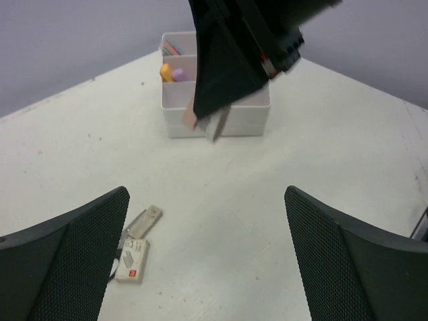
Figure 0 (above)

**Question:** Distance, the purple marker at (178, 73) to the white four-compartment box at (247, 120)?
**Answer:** About 14 cm.

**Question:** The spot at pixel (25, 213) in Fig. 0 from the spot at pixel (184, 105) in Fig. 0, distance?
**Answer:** About 31 cm.

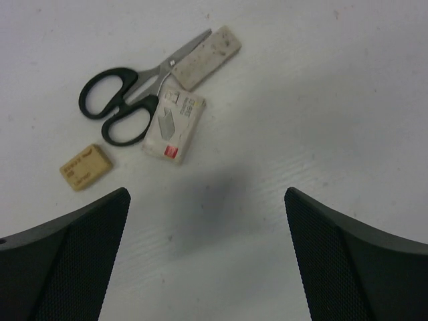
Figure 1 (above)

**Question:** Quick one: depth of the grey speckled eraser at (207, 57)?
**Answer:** About 19 cm.

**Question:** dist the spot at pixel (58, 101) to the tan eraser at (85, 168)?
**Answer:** About 6 cm.

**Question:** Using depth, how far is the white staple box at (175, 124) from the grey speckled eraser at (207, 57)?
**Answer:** About 6 cm.

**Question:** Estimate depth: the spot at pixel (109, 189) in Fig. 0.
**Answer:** About 42 cm.

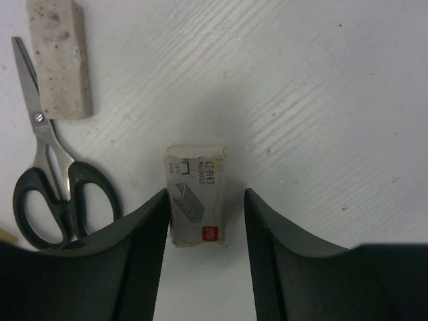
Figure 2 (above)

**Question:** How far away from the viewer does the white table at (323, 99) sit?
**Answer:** About 14 cm.

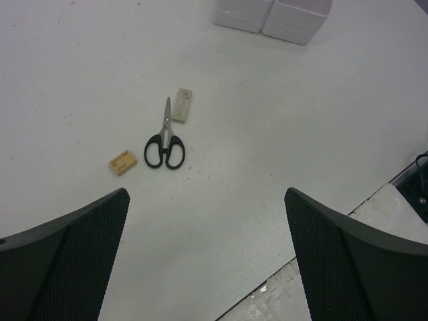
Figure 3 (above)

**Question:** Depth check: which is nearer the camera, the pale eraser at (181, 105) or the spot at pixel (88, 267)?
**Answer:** The spot at pixel (88, 267).

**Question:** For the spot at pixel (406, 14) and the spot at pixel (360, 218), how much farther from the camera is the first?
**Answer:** About 16 cm.

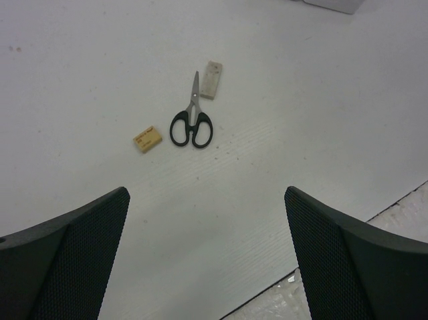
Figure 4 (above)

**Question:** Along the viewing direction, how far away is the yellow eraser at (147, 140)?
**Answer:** About 34 cm.

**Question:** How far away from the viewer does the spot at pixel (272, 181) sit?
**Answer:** About 35 cm.

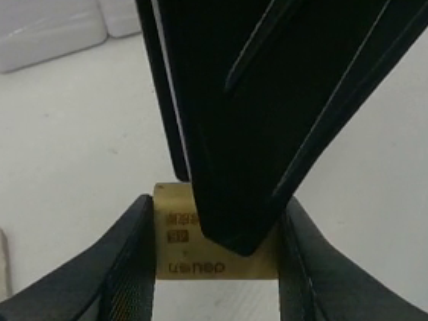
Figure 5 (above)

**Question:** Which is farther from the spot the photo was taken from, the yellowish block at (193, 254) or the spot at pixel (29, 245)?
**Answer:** The spot at pixel (29, 245).

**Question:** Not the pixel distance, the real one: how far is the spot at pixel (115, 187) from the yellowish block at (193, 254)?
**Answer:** About 26 cm.

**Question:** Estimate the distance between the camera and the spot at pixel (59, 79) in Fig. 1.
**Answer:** About 20 cm.

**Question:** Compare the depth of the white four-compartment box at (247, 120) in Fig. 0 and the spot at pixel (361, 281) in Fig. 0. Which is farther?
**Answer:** The white four-compartment box at (247, 120) in Fig. 0.

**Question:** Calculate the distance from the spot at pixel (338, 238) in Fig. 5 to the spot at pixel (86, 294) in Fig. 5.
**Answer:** About 28 cm.

